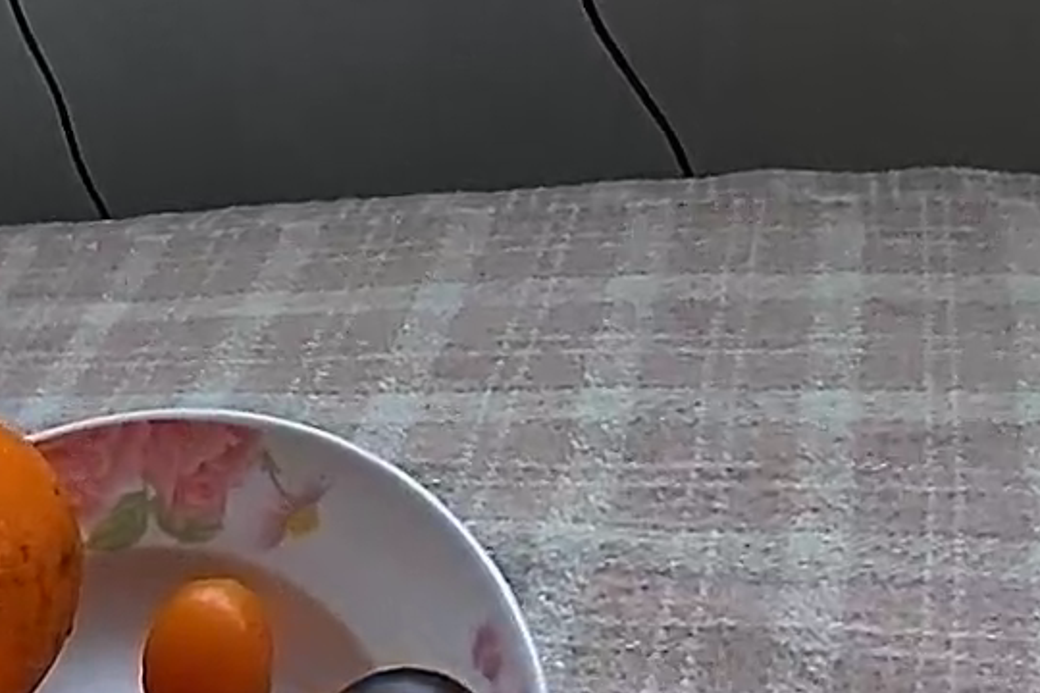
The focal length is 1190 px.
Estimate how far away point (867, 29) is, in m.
0.350
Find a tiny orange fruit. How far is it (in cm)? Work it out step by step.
Pixel: (205, 670)
Endpoints: (143, 657), (272, 657)
Apparent size = 272 - 143 = 129 px
True size ~ 2.3 cm
Distance = focal length * true size / apparent size = 1190 * 2.3 / 129 = 21.2 cm
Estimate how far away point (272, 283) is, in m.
0.311
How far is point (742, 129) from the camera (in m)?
0.392
